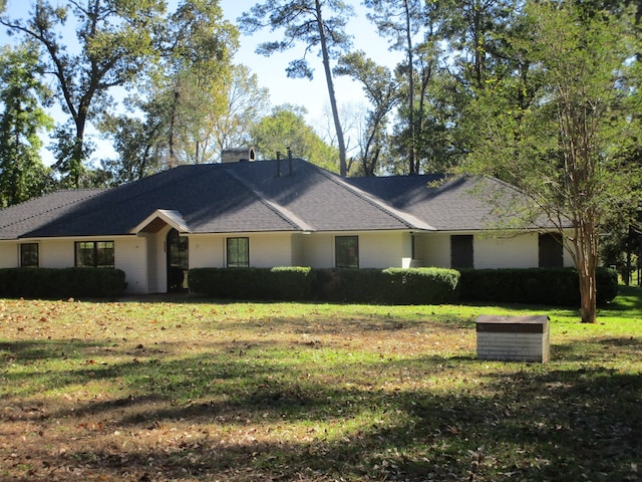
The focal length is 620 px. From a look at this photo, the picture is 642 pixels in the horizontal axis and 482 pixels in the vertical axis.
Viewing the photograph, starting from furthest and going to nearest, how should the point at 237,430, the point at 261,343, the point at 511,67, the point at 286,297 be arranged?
the point at 511,67
the point at 286,297
the point at 261,343
the point at 237,430

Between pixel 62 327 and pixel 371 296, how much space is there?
11256mm

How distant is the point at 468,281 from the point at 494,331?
13.5m

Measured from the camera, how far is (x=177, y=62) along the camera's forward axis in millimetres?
44781

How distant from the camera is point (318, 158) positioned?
66062mm

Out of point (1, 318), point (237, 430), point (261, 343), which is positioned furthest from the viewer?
point (1, 318)

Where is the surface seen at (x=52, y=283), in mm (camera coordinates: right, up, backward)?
(-10448, -1660, -24219)

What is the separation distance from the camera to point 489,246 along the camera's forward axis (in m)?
25.5

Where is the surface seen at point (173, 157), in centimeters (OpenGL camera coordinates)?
(-1062, 601, -4462)

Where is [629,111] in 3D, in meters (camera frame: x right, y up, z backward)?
(8.04, 3.36, -16.22)

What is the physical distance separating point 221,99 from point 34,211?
21726mm

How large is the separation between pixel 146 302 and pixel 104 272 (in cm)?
388

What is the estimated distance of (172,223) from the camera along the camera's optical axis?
78.8ft

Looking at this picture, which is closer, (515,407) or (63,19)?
(515,407)

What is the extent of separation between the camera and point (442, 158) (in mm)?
37312

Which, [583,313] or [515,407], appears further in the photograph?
[583,313]

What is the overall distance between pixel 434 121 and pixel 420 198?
40.5 feet

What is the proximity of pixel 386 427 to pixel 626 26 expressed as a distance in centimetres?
1402

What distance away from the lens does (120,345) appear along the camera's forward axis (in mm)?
11711

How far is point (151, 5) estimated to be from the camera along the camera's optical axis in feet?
135

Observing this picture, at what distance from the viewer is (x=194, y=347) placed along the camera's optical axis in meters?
11.6

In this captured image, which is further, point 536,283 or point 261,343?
point 536,283

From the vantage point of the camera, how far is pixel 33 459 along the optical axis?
584 centimetres
